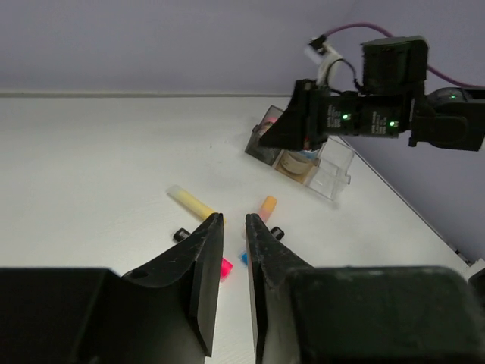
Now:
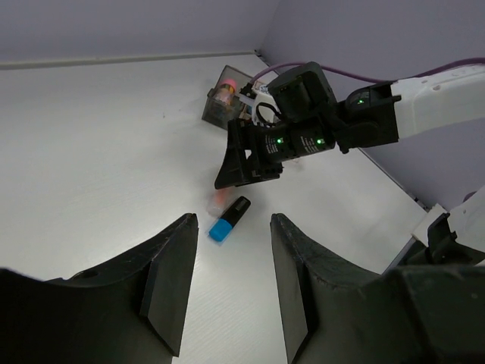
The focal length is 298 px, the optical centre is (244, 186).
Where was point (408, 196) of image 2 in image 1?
[448, 247]
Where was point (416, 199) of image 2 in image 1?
[457, 252]
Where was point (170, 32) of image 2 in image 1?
[224, 73]
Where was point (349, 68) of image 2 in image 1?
hidden
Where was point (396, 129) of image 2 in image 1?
moved
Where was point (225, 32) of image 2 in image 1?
[273, 76]
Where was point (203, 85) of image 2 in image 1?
[248, 122]
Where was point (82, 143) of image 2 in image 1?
[138, 164]
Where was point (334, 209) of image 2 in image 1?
[367, 251]
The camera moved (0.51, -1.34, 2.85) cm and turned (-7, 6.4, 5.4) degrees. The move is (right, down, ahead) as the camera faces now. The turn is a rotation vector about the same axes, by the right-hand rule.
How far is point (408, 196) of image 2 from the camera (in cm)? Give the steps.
Same point in image 1: (448, 247)
Lens distortion: small
Corrected for the turn = (448, 247) rotated by (7, -6.4, -5.4) degrees = (403, 191)
Disparity in x = 403 − 408 = -5 px, too small to triangulate
Depth by eye ≈ 75.6 cm
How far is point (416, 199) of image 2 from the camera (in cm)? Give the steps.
Same point in image 1: (457, 252)
Lens distortion: small
Corrected for the turn = (457, 252) rotated by (7, -6.4, -5.4) degrees = (411, 194)
Disparity in x = 411 − 416 = -5 px, too small to triangulate
Depth by eye ≈ 77.9 cm
